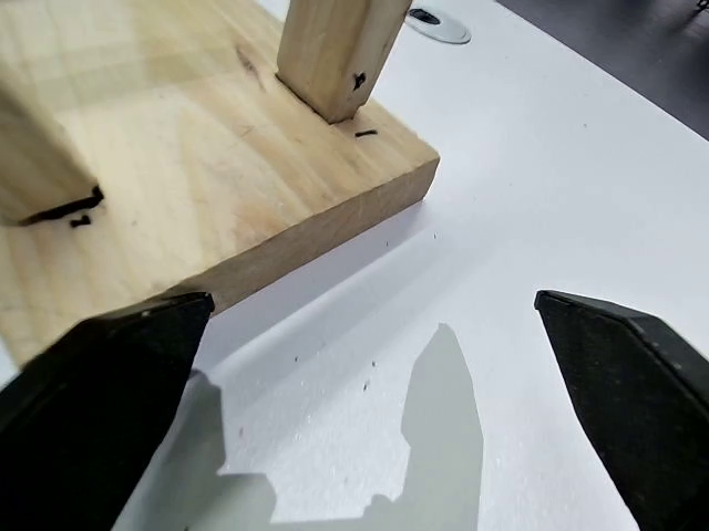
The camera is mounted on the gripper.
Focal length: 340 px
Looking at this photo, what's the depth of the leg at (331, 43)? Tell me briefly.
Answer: The leg at (331, 43) appears at a camera distance of 118 mm.
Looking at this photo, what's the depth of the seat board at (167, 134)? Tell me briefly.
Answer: The seat board at (167, 134) appears at a camera distance of 110 mm.
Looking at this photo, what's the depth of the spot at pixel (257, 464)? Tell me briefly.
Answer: The spot at pixel (257, 464) appears at a camera distance of 88 mm.
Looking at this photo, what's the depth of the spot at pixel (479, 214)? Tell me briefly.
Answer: The spot at pixel (479, 214) appears at a camera distance of 165 mm.
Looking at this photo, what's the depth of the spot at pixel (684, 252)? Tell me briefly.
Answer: The spot at pixel (684, 252) appears at a camera distance of 184 mm.
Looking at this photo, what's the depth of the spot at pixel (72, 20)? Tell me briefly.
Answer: The spot at pixel (72, 20) appears at a camera distance of 118 mm.
